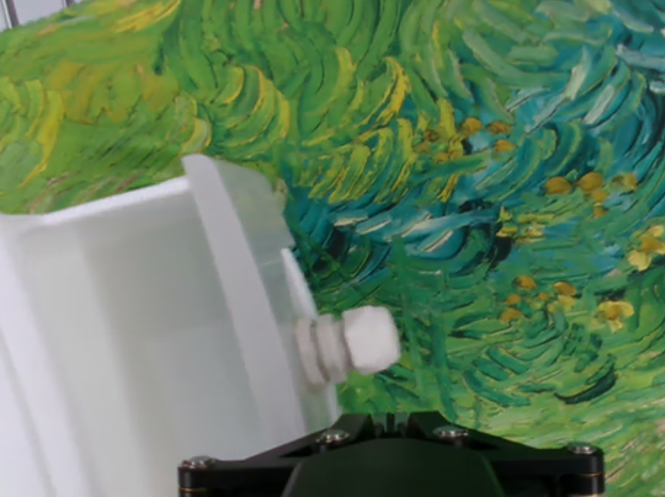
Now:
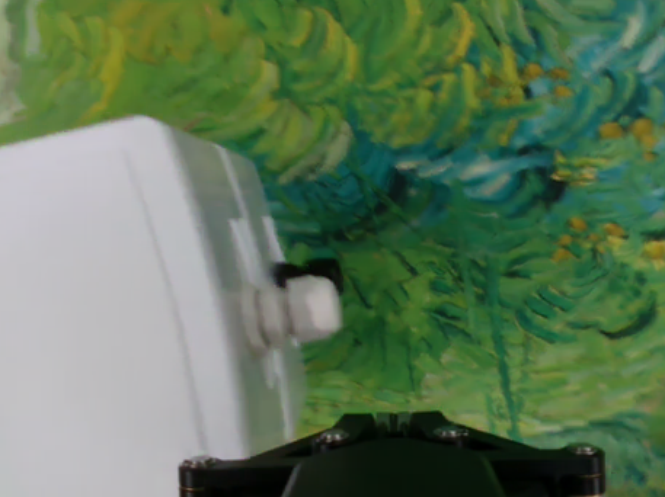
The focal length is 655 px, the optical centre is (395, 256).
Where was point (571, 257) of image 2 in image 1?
[520, 317]
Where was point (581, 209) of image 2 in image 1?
[529, 268]
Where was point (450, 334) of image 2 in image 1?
[397, 396]
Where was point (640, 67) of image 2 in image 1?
[587, 118]
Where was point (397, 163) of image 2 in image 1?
[336, 220]
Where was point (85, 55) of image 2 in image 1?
[24, 119]
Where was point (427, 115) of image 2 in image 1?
[363, 170]
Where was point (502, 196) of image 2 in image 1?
[445, 254]
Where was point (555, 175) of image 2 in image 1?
[500, 231]
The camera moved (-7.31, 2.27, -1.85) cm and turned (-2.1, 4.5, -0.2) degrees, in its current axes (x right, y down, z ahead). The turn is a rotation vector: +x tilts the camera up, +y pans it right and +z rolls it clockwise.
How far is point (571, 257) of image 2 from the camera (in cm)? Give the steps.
Match in image 1: (520, 317)
Lens distortion: small
Corrected for the turn = (520, 317) rotated by (2.1, -4.5, 0.2) degrees = (467, 293)
Shift in x = 467 - 571 = -104 px
Pixels from centre = 467 - 395 = 72 px
Depth = (focal length · move right - pixels from centre · move ahead) / shift = (655 · (-7.31) - 72 · (-1.85)) / (-104) = (-4788.05 - (-133.2)) / (-104) = -4654.85 / (-104) = 44.8 cm
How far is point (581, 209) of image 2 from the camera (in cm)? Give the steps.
Match in image 1: (529, 268)
Lens distortion: small
Corrected for the turn = (529, 268) rotated by (2.1, -4.5, 0.2) degrees = (476, 244)
Shift in x = 476 - 581 = -105 px
Pixels from centre = 476 - 395 = 81 px
Depth = (focal length · move right - pixels from centre · move ahead) / shift = (655 · (-7.31) - 81 · (-1.85)) / (-105) = (-4788.05 - (-149.85)) / (-105) = -4638.2 / (-105) = 44.2 cm
